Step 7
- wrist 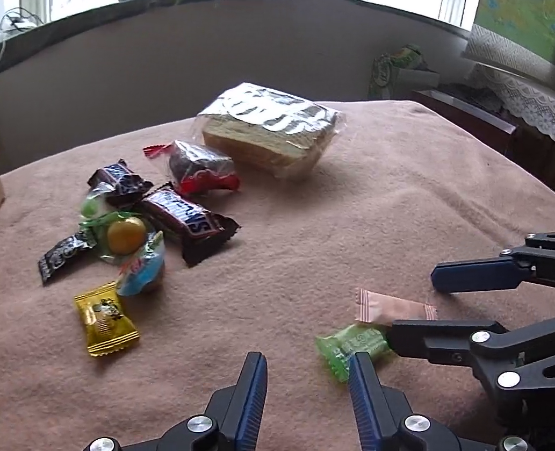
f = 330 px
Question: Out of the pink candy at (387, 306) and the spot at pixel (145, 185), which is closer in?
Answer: the pink candy at (387, 306)

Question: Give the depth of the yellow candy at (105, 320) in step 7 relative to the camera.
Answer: roughly 14.6 cm

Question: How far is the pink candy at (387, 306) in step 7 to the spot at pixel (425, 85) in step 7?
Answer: roughly 98.2 cm

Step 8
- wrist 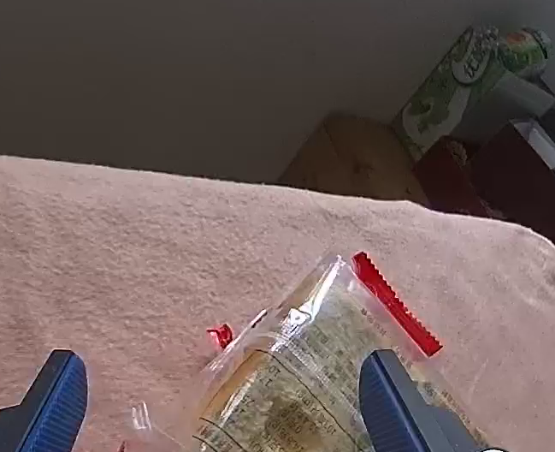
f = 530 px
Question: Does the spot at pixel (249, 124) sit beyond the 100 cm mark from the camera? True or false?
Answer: false

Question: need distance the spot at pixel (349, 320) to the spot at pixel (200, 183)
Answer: roughly 11.4 cm

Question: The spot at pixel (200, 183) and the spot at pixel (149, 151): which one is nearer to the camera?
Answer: the spot at pixel (200, 183)

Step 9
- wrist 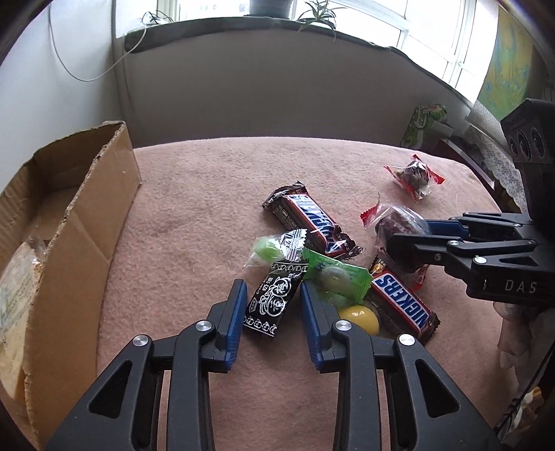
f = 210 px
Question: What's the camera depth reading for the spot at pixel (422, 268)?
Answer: roughly 12.1 cm

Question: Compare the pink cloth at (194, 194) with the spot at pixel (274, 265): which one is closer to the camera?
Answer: the spot at pixel (274, 265)

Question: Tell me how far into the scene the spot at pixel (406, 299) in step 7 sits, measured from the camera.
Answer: roughly 17.5 cm

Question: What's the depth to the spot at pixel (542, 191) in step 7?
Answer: roughly 29.5 cm

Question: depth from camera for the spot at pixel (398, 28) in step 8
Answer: roughly 77.0 cm

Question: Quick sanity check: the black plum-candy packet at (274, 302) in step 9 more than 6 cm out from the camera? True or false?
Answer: true

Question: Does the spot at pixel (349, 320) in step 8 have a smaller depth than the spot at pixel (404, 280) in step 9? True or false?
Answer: false

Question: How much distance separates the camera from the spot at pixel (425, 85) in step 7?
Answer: roughly 91.0 cm

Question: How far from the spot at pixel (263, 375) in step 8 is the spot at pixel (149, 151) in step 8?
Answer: roughly 72.0 cm

